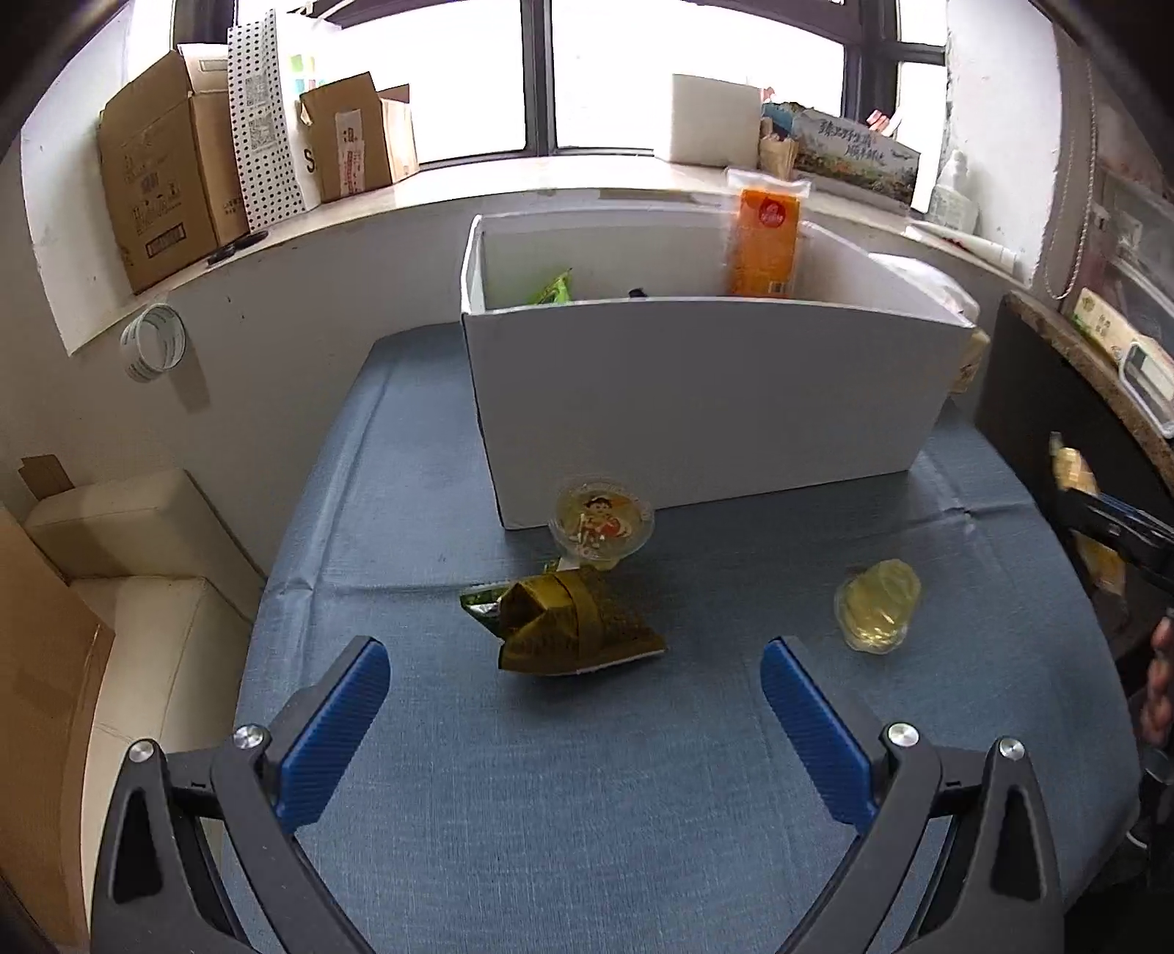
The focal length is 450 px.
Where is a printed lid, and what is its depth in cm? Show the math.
Position in the image: (602, 522)
Endpoints: (554, 510), (647, 540)
Span in the image = sqrt((647 - 554)^2 + (540 - 510)^2) = 98 px
Physical span ≈ 4.4 cm
Distance = focal length * physical span / span in the image = 450 * 4.4 / 98 = 20.2 cm
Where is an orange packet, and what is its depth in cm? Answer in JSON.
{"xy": [764, 235], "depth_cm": 30.4}
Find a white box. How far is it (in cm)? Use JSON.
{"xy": [698, 397], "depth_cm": 19.0}
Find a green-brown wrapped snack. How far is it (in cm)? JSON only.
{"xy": [573, 624], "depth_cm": 16.6}
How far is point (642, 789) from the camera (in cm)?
14.9
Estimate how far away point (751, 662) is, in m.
0.183
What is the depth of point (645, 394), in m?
0.185
